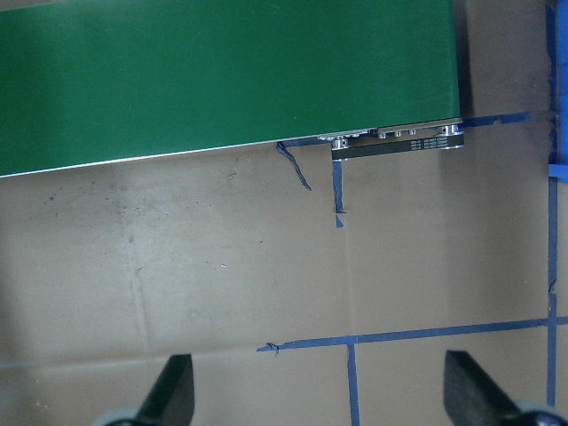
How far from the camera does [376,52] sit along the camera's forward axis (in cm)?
37.8

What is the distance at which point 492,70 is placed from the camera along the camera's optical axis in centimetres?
44.3

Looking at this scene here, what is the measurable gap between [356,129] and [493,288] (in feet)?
0.858

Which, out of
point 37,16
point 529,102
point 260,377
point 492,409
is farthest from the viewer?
point 260,377

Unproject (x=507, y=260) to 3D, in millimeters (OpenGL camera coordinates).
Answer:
(255, -55, -475)

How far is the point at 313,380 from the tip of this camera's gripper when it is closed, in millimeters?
375

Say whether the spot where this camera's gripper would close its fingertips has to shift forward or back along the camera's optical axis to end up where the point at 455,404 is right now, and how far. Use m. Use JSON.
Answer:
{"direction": "back", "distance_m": 0.025}

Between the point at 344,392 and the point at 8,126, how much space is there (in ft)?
1.539

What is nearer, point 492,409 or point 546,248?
point 492,409

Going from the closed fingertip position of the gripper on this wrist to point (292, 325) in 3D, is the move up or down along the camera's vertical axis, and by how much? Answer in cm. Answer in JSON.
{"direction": "down", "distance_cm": 7.7}

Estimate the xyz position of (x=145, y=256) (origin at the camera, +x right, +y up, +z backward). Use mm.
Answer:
(-165, -52, -486)

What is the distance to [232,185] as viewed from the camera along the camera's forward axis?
1.543ft

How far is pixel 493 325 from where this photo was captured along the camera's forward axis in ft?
1.602

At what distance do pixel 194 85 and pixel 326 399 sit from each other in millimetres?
394

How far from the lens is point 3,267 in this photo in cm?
49.2

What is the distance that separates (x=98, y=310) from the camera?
0.498 m

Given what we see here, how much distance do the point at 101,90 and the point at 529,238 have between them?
18.97 inches

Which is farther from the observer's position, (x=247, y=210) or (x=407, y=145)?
(x=247, y=210)

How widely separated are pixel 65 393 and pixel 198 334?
0.624 ft

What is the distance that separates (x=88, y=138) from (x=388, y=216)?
1.063ft

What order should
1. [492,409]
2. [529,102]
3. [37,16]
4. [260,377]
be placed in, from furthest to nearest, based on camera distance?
[260,377]
[529,102]
[37,16]
[492,409]

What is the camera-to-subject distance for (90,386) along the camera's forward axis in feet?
1.687

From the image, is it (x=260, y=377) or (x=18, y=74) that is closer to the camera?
(x=18, y=74)

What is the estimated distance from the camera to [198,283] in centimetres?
49.0

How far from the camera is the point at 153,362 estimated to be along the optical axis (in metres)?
0.507

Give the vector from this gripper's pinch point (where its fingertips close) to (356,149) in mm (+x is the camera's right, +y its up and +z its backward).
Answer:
(58, 120, -248)

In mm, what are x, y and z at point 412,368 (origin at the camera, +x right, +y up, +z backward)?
(153, -188, -499)
